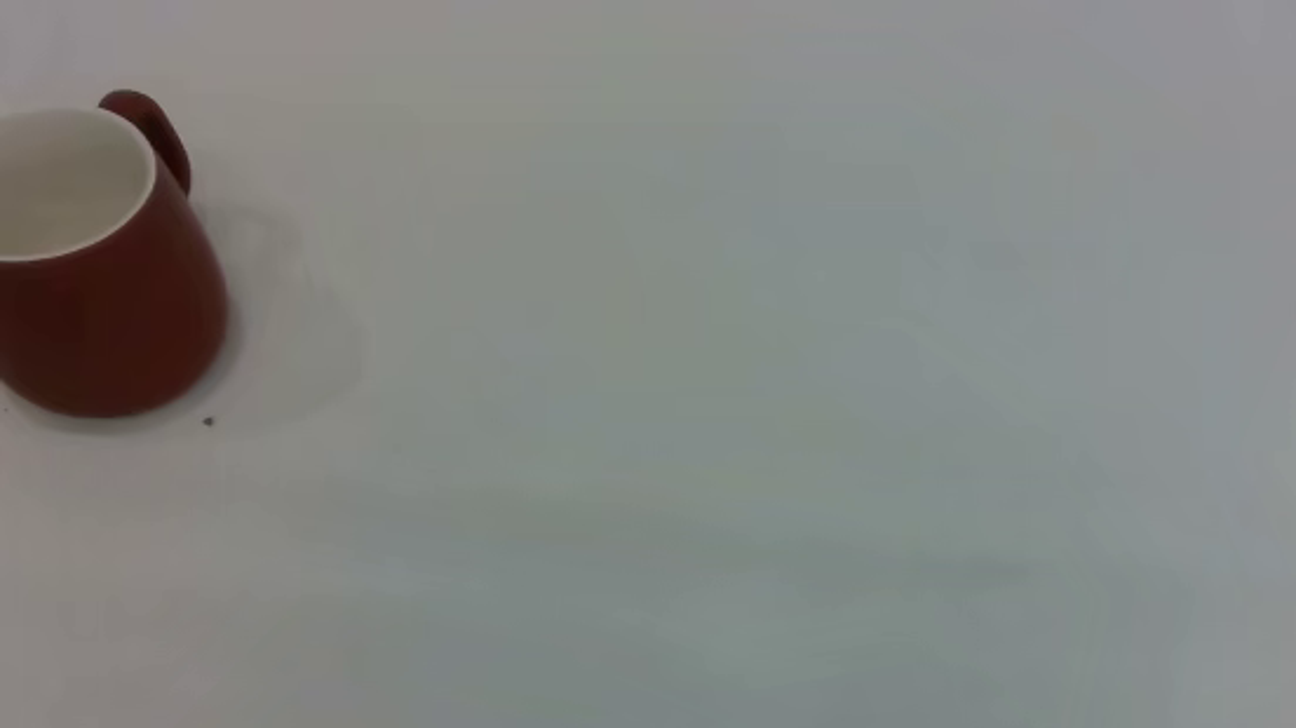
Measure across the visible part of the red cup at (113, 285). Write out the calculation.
Physical size ~ 12.4 cm
Edges: (113, 92), (113, 414)
Apparent size = 414 - 92 = 322 px
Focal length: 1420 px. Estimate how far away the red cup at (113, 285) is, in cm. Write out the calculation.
Distance = focal length * physical size / apparent size = 1420 * 12.4 / 322 = 54.7 cm
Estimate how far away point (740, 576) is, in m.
0.54
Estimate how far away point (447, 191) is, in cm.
62.9
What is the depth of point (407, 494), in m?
0.55
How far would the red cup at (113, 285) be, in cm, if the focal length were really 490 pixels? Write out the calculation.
Distance = focal length * physical size / apparent size = 490 * 12.4 / 322 = 18.9 cm
